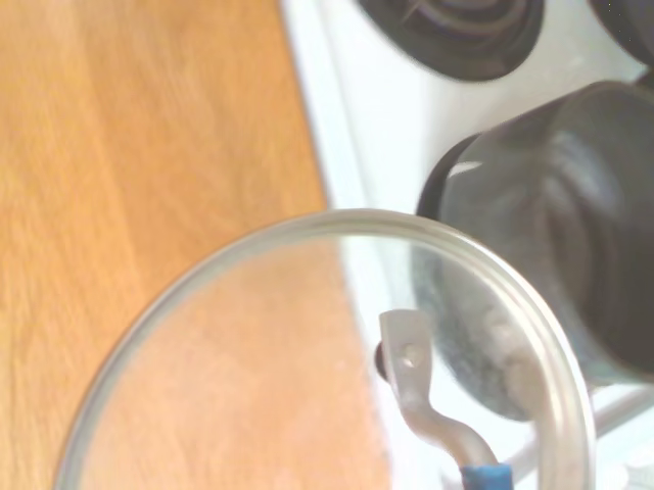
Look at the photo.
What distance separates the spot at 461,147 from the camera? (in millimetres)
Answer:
It's 379 mm away.
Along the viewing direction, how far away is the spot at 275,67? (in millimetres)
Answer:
That's 312 mm.
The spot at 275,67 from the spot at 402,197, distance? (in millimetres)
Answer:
I get 104 mm.
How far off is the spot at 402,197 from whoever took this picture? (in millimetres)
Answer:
I'd say 358 mm.
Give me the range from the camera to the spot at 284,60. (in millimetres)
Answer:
Depth: 316 mm.
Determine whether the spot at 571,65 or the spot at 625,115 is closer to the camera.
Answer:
That would be the spot at 625,115.
